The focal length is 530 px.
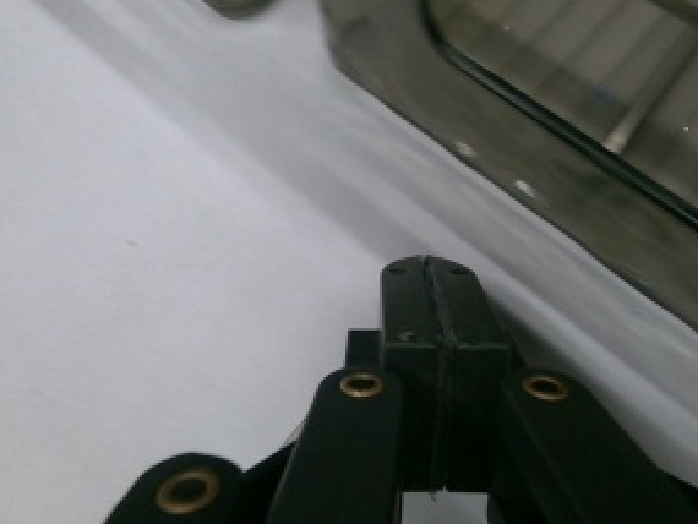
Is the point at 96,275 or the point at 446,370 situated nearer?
the point at 446,370

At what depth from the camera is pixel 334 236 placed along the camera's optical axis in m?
0.120

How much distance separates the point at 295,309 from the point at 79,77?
89mm

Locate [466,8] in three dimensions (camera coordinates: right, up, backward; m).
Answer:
(0.031, 0.066, -0.136)

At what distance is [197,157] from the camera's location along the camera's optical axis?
0.130 meters

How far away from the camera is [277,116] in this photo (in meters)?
0.131

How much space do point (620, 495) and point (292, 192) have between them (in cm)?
9.2

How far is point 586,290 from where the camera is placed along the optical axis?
0.110 m

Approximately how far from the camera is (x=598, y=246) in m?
0.107

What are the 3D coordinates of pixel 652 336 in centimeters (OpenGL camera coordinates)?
(6.2, -1.5, -10.6)

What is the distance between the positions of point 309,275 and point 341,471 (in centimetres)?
6.6

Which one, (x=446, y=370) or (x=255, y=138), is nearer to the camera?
(x=446, y=370)

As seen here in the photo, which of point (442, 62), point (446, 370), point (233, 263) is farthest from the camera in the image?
point (233, 263)

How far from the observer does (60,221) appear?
0.128 meters

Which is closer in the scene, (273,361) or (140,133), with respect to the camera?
(273,361)

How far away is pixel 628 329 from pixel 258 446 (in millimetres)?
78

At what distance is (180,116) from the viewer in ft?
0.442

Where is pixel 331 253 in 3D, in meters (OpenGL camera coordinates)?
(-0.004, 0.002, -0.119)

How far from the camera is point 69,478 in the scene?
10.8 centimetres

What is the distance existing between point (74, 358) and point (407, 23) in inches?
3.82

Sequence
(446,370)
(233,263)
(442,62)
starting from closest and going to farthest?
(446,370)
(442,62)
(233,263)

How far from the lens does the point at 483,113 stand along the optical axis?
100 millimetres

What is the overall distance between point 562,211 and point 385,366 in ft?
0.185
